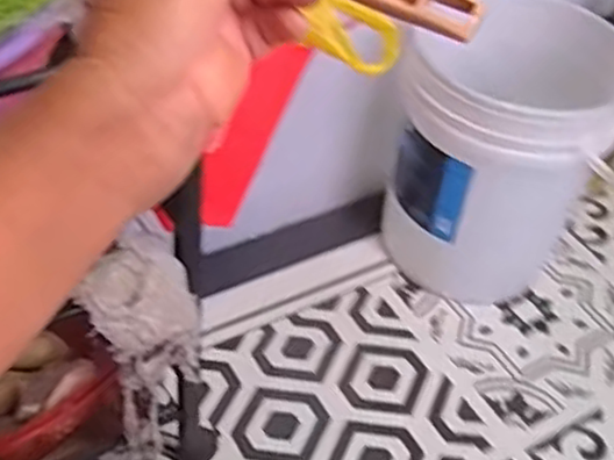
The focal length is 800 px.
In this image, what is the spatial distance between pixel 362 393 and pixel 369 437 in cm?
6.8

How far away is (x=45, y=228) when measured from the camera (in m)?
0.298

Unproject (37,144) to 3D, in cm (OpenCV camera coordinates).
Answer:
(-9.8, -3.1, 29.1)

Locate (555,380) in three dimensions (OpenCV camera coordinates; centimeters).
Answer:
(34.7, 21.0, 113.7)

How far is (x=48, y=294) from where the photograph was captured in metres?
0.312

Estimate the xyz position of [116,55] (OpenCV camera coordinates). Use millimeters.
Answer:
(-69, -64, 289)

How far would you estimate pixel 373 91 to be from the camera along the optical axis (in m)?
1.156

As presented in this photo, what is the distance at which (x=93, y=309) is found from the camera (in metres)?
0.670

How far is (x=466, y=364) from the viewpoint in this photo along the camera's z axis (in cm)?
114.9

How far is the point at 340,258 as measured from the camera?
126.2cm

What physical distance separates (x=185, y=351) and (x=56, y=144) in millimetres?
501

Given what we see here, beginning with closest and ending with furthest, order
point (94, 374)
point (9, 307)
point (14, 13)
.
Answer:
1. point (9, 307)
2. point (14, 13)
3. point (94, 374)

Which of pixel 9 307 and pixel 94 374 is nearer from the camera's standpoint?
pixel 9 307

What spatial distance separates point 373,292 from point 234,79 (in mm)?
924

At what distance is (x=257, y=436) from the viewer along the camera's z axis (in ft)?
3.401

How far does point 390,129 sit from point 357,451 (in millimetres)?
478

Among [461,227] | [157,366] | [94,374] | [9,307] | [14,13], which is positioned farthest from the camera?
[461,227]

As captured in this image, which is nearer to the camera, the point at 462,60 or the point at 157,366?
the point at 157,366

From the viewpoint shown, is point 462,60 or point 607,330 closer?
point 462,60

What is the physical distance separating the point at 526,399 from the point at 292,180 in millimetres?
466

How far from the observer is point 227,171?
78.5cm

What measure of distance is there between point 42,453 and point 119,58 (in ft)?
2.286

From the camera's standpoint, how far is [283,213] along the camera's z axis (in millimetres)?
1279
